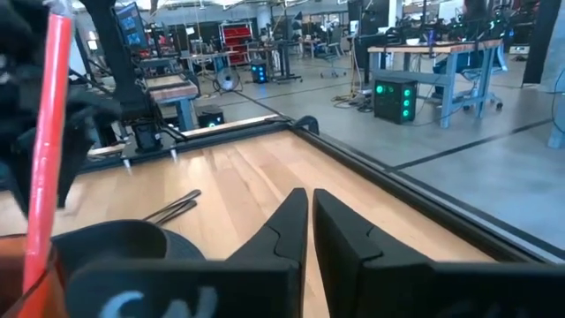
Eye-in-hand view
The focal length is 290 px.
[INFO] direct distance the table at <256, 177>–point <400, 98>: 9.1 ft
[INFO] direct distance point <202, 48>–point <412, 140>: 11.3 ft
[INFO] direct distance point <486, 181>–point <338, 131>: 4.7 ft
[INFO] direct distance point <96, 12>–point <319, 193>: 2.1 ft
